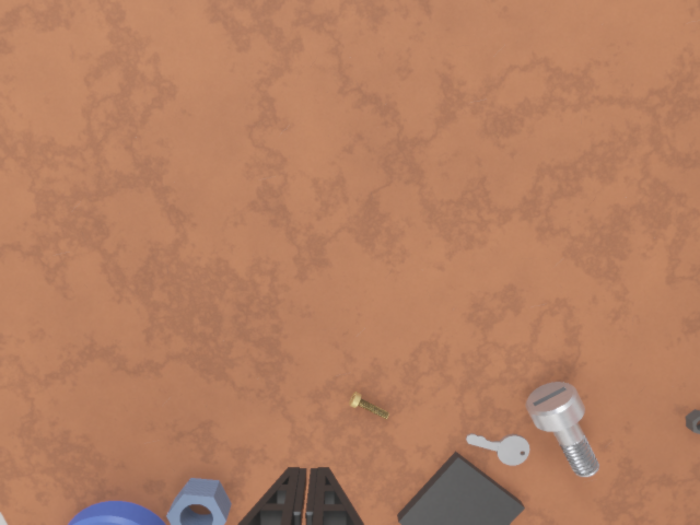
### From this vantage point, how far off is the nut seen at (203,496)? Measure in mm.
367 mm

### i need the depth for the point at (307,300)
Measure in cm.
36.3 cm

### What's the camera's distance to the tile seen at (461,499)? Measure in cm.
38.8 cm

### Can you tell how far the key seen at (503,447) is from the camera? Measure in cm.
38.7 cm

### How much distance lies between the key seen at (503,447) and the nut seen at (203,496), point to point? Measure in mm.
231 mm

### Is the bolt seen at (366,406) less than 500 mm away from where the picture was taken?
yes

